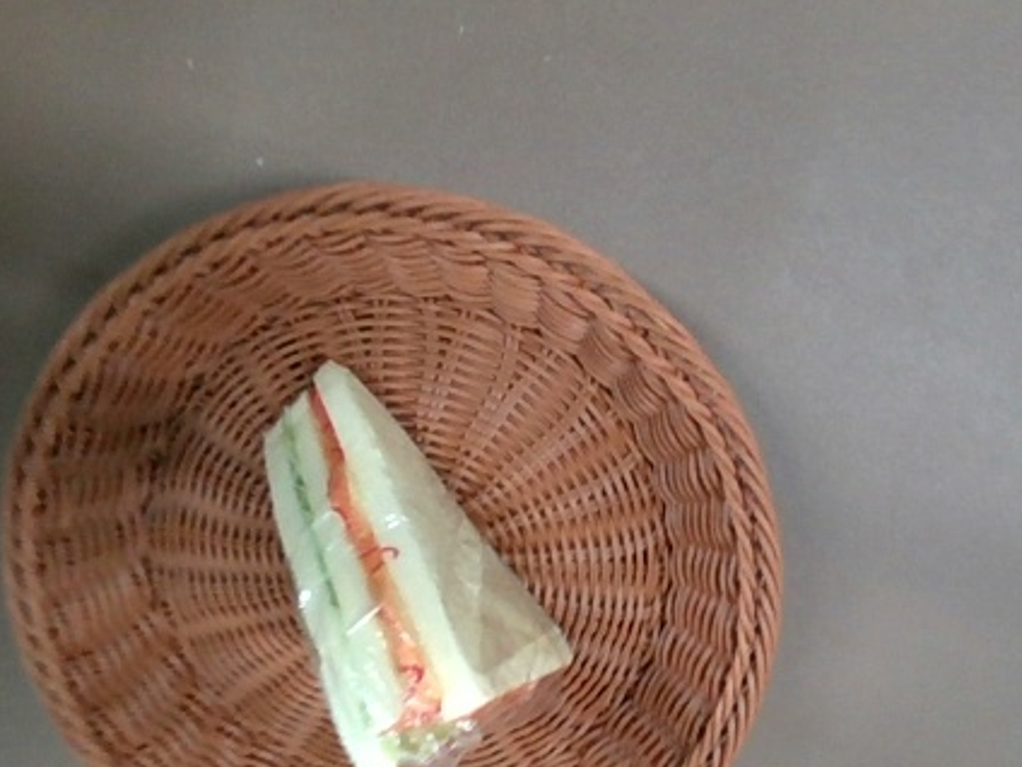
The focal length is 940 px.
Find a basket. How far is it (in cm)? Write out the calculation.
Position in the image: (577, 423)
Edge pixels: (17, 438), (766, 675)
Size in the image = √((766 − 17)² + (675 − 438)²) = 786 px
Physical size ≈ 28.6 cm
Depth = focal length × physical size ÷ size in the image = 940 × 28.6 ÷ 786 = 34.2 cm
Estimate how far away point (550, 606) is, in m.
0.38
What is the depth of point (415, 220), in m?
0.31
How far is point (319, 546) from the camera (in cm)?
31.7
